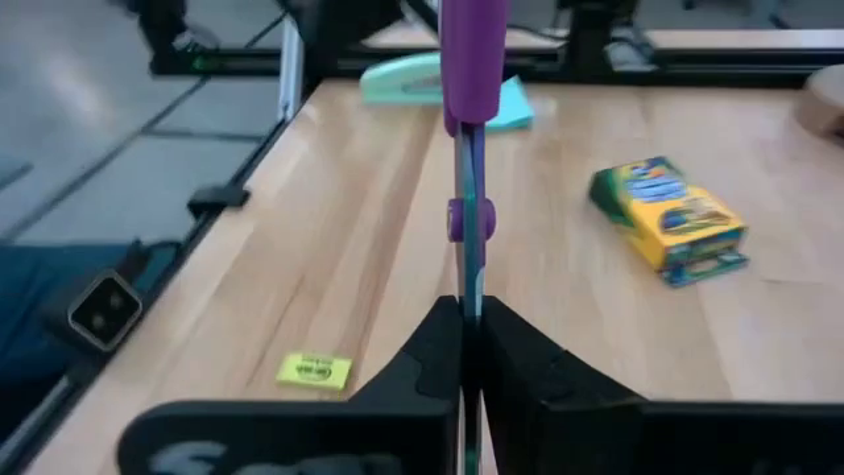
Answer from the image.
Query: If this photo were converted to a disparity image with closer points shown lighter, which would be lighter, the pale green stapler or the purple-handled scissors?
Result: The purple-handled scissors
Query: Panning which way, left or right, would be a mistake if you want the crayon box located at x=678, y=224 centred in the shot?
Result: Left
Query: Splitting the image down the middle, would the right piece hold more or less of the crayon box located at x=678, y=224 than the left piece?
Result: More
